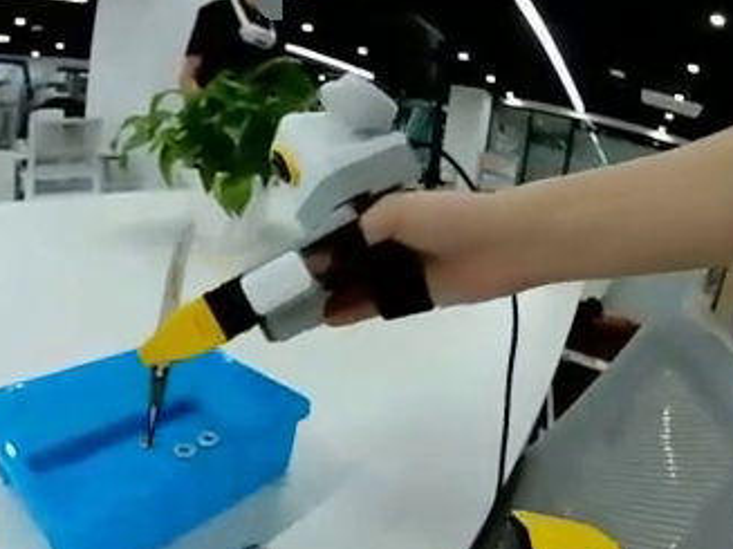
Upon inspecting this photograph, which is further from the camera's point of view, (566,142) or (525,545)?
(566,142)

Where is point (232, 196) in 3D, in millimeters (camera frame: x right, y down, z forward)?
(-217, -130, 744)

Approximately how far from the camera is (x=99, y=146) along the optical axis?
8.651 feet

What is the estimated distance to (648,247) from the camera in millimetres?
229

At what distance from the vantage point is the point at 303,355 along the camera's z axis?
45.3 centimetres

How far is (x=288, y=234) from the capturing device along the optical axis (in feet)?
3.196

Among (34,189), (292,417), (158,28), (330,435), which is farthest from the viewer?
(158,28)

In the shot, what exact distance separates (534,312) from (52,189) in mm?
2688

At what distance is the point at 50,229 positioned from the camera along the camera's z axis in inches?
28.36

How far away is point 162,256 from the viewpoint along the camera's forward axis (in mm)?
679

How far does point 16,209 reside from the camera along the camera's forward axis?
2.735 feet

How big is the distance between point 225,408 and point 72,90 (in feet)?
17.992

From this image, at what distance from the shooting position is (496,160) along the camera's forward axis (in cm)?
533.0

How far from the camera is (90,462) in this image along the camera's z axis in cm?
23.6

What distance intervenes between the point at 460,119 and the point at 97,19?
13.054ft

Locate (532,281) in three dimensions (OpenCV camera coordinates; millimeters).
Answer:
(92, 3, 249)

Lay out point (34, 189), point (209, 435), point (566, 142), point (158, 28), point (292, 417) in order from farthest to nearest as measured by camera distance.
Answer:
point (566, 142) > point (158, 28) > point (34, 189) > point (209, 435) > point (292, 417)

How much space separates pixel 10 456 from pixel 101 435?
0.099m

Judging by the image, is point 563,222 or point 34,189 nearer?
point 563,222

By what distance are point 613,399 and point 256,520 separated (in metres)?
0.263

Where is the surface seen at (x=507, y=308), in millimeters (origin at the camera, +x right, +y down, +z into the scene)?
(229, 51, 737)

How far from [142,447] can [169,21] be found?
3.168 m

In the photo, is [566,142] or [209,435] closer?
[209,435]
